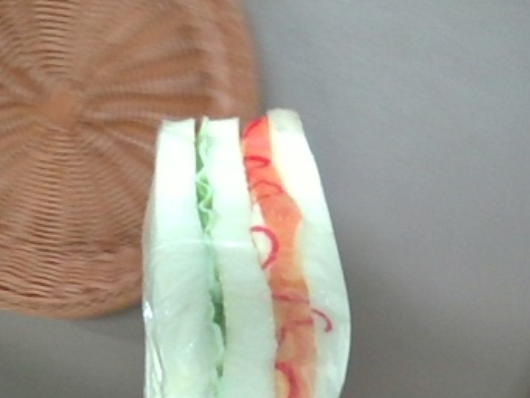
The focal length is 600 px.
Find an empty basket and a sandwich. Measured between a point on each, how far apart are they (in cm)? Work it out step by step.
Empty basket: pixel (24, 87), depth ≈ 44.0 cm
Sandwich: pixel (240, 336), depth ≈ 14.0 cm
Gap in the image plane ≈ 23.6 cm
Depth gap = 44.0 − 14.0 = 30.0 cm
Total distance = √(gap in the image plane² + depth gap²) = √(23.6² + 30.0²) = 38.2 cm
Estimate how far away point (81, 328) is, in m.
0.48
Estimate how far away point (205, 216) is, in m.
0.16
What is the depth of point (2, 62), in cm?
43.8
